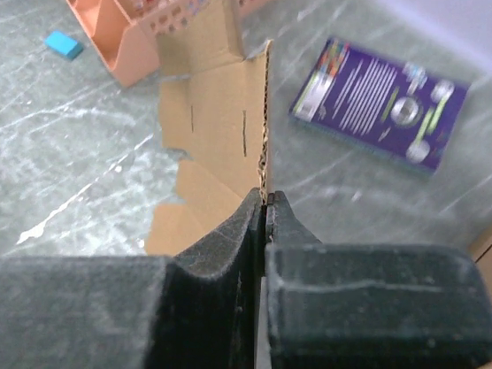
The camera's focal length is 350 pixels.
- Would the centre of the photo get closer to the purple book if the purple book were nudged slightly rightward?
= no
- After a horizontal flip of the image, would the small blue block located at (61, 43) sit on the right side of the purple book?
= yes
